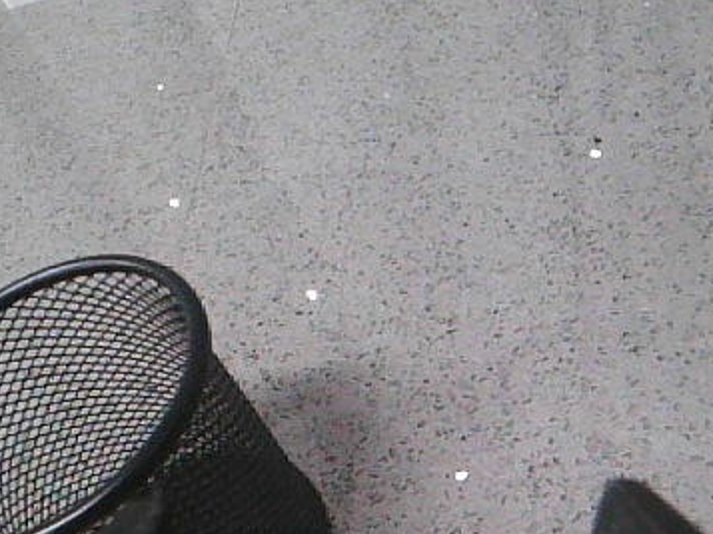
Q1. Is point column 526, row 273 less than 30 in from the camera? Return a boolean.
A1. True

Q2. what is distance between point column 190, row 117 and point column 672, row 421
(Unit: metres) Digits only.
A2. 0.295

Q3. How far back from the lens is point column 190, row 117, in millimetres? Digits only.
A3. 491

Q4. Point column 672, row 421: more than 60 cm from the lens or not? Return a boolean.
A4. False

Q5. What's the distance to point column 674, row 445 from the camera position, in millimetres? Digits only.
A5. 279

